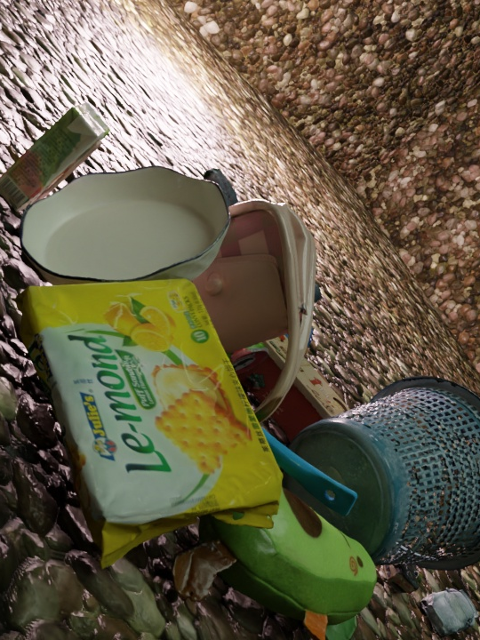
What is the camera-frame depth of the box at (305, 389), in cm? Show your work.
Opposite edges: (239, 350), (294, 438)
Physical size across the line of sight ≈ 13.1 cm
Apparent size = √((294 - 239)² + (438 - 350)²) = 104 px
Focal length ≈ 820 px
Depth = focal length · physical size / apparent size = 820 · 13.1 / 104 = 103.3 cm
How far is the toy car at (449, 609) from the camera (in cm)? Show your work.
Opposite edges: (429, 621), (472, 601)
Physical size across the line of sight ≈ 6.2 cm
Apparent size = √((472 - 429)² + (621 - 601)²) = 47 px
Depth = focal length · physical size / apparent size = 820 · 6.2 / 47 = 108.2 cm
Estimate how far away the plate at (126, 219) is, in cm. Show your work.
Opposite edges: (21, 228), (229, 221)
Physical size across the line of sight ≈ 20.7 cm
Apparent size = √((229 - 21)² + (228 - 221)²) = 208 px
Depth = focal length · physical size / apparent size = 820 · 20.7 / 208 = 81.6 cm
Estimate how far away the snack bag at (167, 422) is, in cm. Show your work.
Opposite edges: (32, 287), (127, 553)
Physical size across the line of sight ≈ 22.8 cm
Apparent size = √((127 - 32)² + (553 - 287)²) = 282 px
Depth = focal length · physical size / apparent size = 820 · 22.8 / 282 = 66.3 cm
